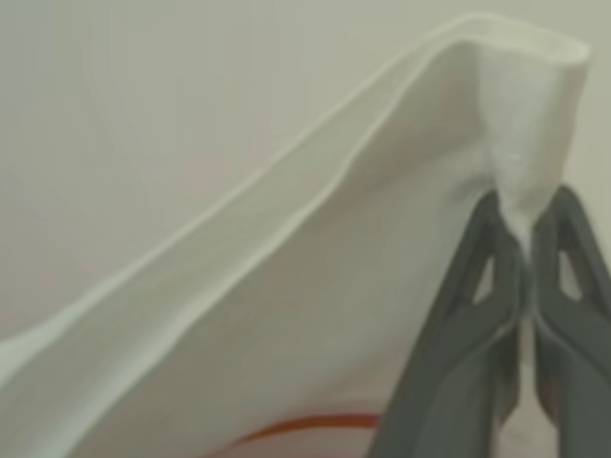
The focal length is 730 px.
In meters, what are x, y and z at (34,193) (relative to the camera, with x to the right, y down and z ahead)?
(-0.115, -0.017, 0.378)

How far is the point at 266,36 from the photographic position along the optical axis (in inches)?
12.66

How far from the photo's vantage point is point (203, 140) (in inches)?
13.37

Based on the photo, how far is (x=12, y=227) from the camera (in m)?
0.387

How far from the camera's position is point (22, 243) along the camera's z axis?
0.387 m

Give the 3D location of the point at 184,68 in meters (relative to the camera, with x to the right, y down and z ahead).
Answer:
(-0.049, -0.069, 0.338)

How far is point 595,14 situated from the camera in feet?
0.865

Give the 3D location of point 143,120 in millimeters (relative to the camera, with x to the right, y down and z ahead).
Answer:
(-66, -47, 348)

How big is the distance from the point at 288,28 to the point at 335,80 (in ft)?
0.096

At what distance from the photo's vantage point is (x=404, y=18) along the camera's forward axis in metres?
0.295

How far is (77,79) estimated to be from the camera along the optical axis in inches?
14.13

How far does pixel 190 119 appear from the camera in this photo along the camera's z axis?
341mm

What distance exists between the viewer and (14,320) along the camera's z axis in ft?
1.309
